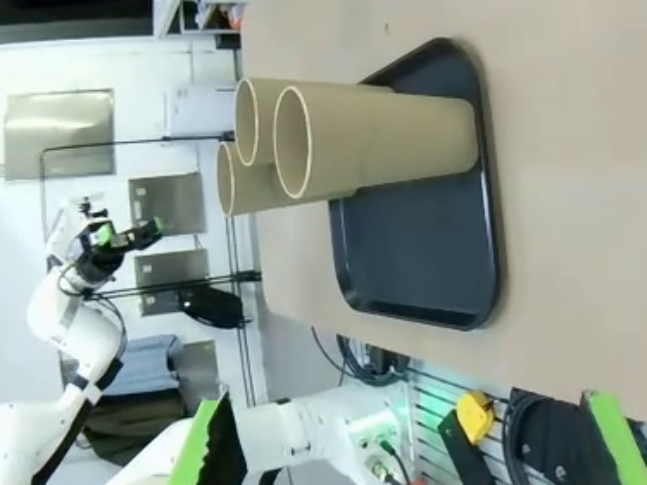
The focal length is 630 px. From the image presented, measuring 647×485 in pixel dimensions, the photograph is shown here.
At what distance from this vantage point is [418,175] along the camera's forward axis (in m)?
0.50

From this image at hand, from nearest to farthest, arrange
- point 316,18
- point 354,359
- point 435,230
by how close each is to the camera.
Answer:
1. point 435,230
2. point 316,18
3. point 354,359

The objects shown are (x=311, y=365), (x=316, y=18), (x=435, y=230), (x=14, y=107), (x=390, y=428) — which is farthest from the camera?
(x=14, y=107)

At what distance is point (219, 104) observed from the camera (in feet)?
13.95

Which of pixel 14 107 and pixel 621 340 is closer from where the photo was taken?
pixel 621 340

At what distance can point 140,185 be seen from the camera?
14.146 feet

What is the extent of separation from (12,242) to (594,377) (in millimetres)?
4275

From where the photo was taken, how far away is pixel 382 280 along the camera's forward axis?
71.2cm

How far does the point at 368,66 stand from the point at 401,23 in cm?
8.4

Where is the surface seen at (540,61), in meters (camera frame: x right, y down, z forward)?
(0.160, -0.136, 0.432)

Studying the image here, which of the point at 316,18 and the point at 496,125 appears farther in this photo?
the point at 316,18

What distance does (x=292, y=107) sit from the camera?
496 mm

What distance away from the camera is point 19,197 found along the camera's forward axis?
4.02m

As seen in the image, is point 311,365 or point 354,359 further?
point 311,365

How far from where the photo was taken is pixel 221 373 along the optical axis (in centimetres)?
448.0

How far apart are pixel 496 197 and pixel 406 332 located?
222 mm

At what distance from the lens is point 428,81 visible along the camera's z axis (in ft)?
1.87

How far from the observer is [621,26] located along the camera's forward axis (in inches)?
13.93

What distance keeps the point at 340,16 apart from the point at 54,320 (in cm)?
71.9

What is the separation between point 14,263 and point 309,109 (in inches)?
162.80

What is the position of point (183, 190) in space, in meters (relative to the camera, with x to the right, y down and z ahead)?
(-1.008, -0.368, 4.417)

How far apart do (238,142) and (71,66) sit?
4.14 metres

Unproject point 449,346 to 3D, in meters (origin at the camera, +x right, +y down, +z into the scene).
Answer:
(0.121, 0.101, 0.590)
